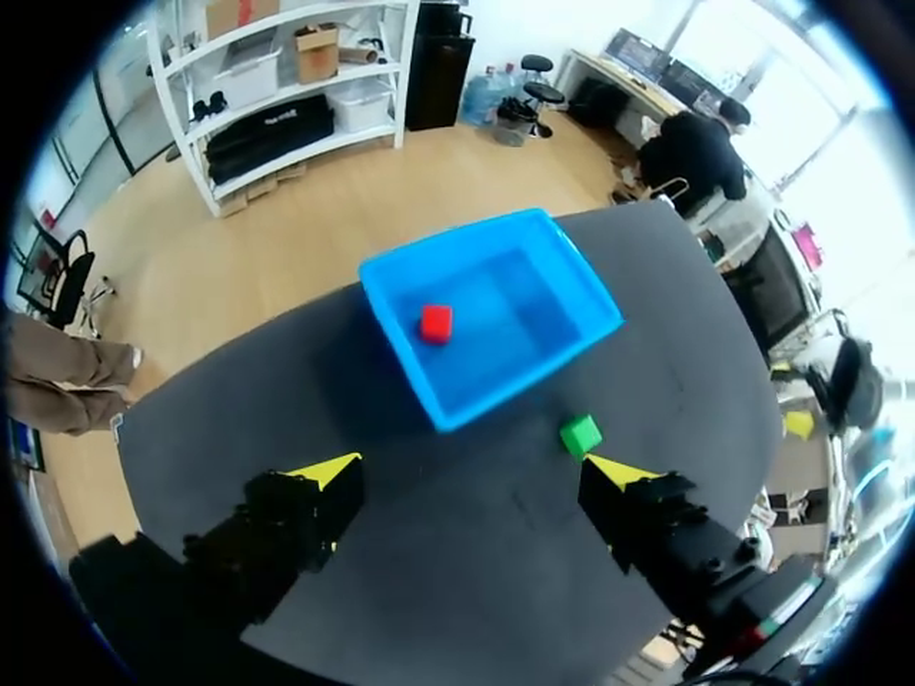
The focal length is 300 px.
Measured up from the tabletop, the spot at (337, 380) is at 0.0 centimetres.
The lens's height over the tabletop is 30.1 centimetres.
